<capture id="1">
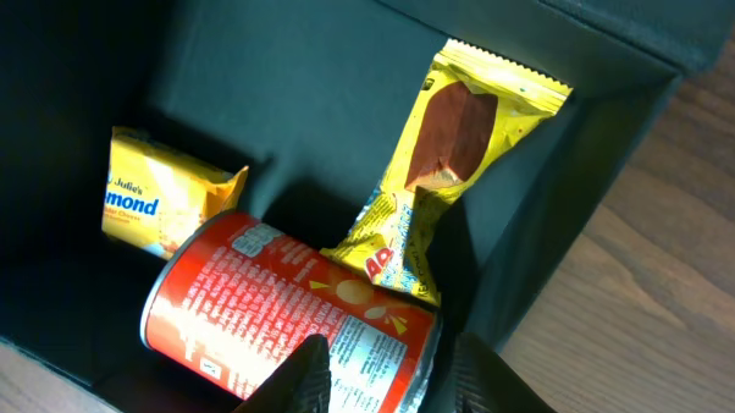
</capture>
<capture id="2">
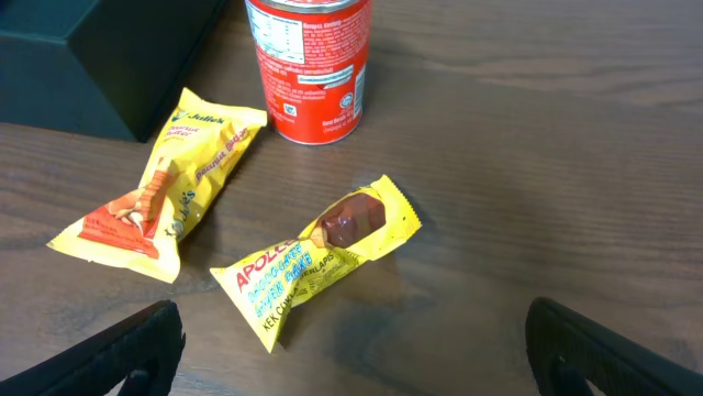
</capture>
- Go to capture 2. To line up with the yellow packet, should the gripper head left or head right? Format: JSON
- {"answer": "left"}
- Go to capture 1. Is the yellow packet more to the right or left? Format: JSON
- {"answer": "right"}
